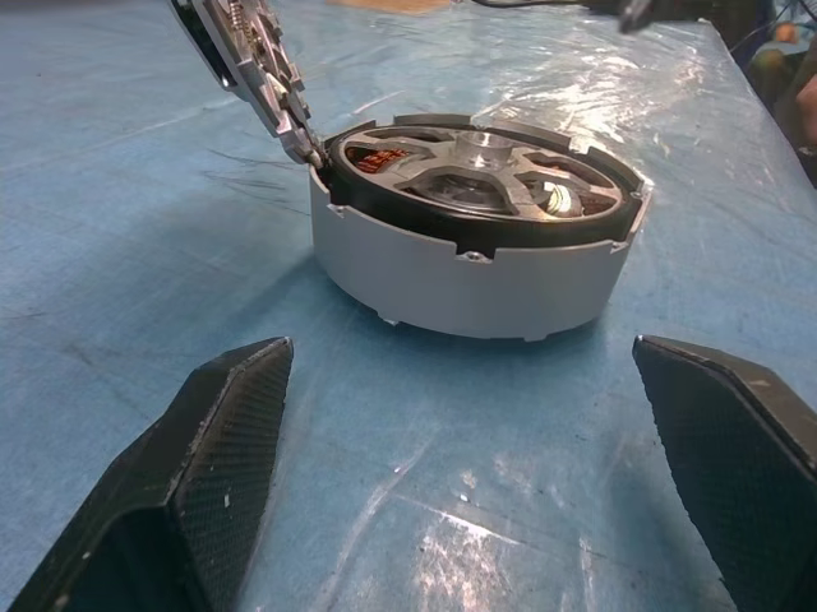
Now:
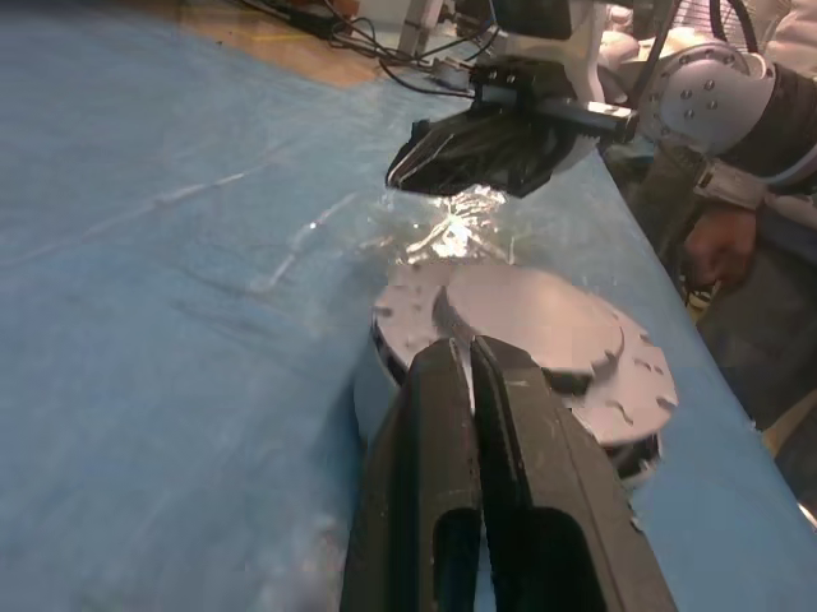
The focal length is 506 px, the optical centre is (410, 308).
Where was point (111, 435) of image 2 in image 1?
[118, 252]
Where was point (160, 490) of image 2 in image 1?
[147, 286]
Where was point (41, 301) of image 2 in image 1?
[89, 174]
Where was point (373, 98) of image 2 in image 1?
[444, 18]
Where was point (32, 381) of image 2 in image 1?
[67, 221]
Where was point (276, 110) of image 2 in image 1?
[337, 36]
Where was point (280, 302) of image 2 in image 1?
[297, 168]
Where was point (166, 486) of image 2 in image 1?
[154, 284]
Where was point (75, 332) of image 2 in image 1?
[110, 191]
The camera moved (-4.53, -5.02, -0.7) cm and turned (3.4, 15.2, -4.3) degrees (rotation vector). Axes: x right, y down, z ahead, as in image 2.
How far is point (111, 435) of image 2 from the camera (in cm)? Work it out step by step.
Same point in image 1: (118, 252)
Lens distortion: small
Corrected for the turn = (118, 252) rotated by (-3.4, -15.2, 4.3) degrees = (-90, 241)
Disparity in x = -90 - 111 = -201 px
Pixels from centre = -90 - 410 = -500 px
Depth = (focal length * move right - pixels from centre * move ahead) / disparity = (506 * (-4.53) - (-500) * (-0.7)) / (-201) = (-2292.18 - 350) / (-201) = -2642.18 / (-201) = 13.1 cm
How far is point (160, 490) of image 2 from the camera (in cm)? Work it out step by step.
Same point in image 1: (147, 286)
Lens distortion: small
Corrected for the turn = (147, 286) rotated by (-3.4, -15.2, 4.3) degrees = (-53, 285)
Disparity in x = -53 - 160 = -213 px
Pixels from centre = -53 - 410 = -463 px
Depth = (focal length * move right - pixels from centre * move ahead) / disparity = (506 * (-4.53) - (-463) * (-0.7)) / (-213) = (-2292.18 - 324.1) / (-213) = -2616.28 / (-213) = 12.3 cm
